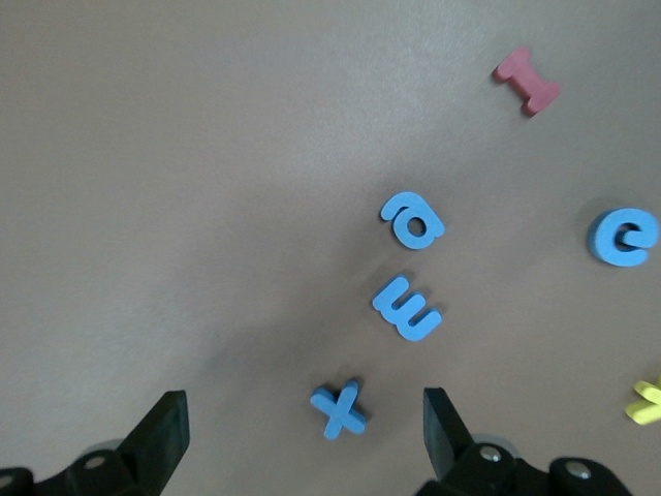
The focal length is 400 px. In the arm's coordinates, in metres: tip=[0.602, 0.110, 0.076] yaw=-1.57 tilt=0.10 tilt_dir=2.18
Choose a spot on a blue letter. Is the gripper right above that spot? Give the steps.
Blue letter: pixel (630, 227)
Going straight down, the gripper lands at: (324, 327)
Error right in the image ~ 0.170 m
Error up in the image ~ 0.060 m
Image right, in the arm's axes = (cos(yaw), sin(yaw)) = (cos(-1.57), sin(-1.57)) = (0.001, -1.000)
Image up, in the arm's axes = (-sin(yaw), cos(yaw)) = (1.000, 0.001)
Move = error right * image right + error up * image up = 0.170 * (0.001, -1.000) + 0.060 * (1.000, 0.001) = (0.060, -0.170) m
Goal = tip + move = (0.602, 0.110) + (0.060, -0.170) = (0.662, -0.060) m
Length of the move = sqrt(0.060**2 + (-0.170)**2) = 0.180 m
Lined up (within 0.02 m)? 0.180 >= 0.02, so no
